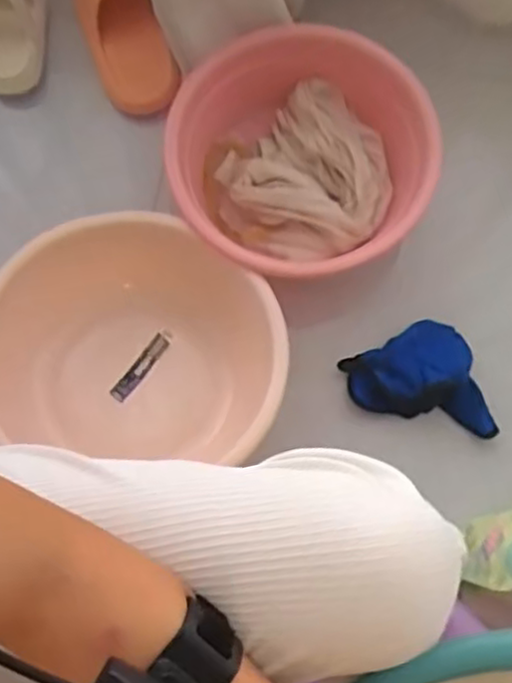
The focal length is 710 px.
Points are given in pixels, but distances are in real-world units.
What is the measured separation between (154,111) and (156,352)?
315 millimetres

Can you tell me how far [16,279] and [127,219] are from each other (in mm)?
146

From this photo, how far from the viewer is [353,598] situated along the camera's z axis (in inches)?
13.89

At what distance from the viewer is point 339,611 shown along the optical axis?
1.160 ft

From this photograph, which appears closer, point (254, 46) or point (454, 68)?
point (254, 46)

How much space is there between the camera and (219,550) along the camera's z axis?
367 mm

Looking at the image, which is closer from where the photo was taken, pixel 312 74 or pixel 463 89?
pixel 312 74

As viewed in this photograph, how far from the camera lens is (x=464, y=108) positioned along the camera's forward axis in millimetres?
1112

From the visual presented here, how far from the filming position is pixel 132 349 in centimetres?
83.1

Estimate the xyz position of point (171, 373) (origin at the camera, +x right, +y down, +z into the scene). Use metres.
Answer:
(-0.099, 0.038, 0.836)

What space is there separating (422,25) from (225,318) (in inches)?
19.79

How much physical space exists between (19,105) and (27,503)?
0.733 m

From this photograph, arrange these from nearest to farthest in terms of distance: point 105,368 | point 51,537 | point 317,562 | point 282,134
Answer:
point 51,537 < point 317,562 < point 105,368 < point 282,134

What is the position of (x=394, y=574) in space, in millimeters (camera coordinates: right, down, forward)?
(69, 115, 352)

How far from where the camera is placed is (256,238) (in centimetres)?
86.9

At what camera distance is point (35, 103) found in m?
0.918

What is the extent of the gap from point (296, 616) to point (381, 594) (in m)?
0.044

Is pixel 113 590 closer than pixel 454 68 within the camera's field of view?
Yes

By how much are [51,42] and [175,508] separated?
0.757 metres

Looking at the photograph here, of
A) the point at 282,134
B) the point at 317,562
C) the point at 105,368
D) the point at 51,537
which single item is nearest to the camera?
the point at 51,537

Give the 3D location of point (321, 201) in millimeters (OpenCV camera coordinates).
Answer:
(75, -161, 832)

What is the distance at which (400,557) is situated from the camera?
355mm

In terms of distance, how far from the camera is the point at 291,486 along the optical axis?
0.389 metres
